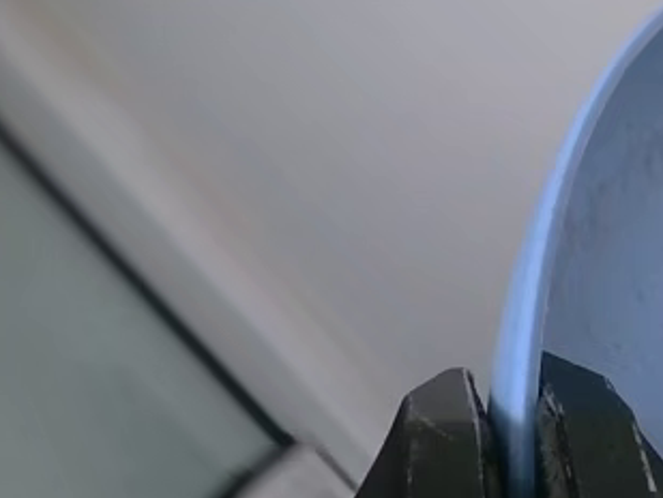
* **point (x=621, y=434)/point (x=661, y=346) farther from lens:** point (x=661, y=346)
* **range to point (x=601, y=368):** 11.5 centimetres
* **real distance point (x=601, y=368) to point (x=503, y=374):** 4.2 centimetres
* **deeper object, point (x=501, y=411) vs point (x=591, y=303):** point (x=591, y=303)
